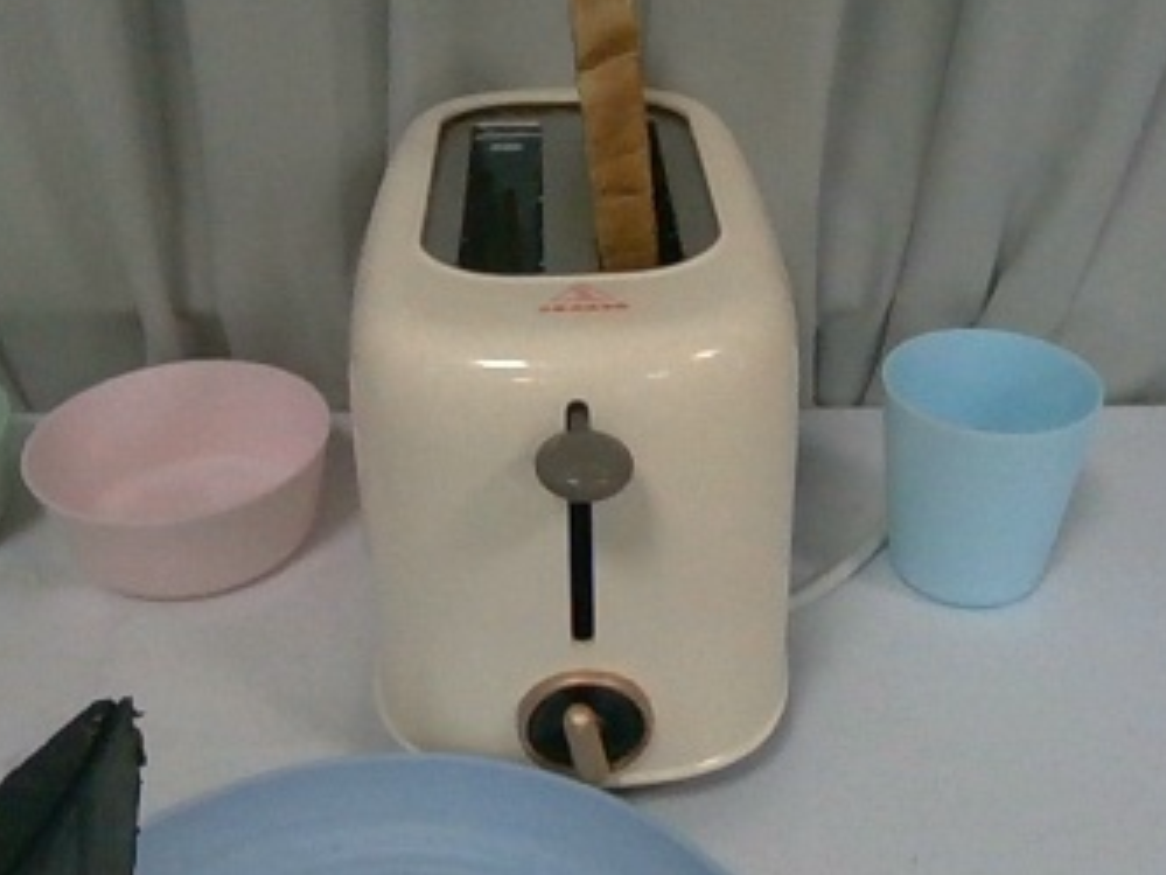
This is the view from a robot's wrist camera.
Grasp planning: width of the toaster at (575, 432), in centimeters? 12.1cm
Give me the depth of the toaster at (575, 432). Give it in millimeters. 351mm
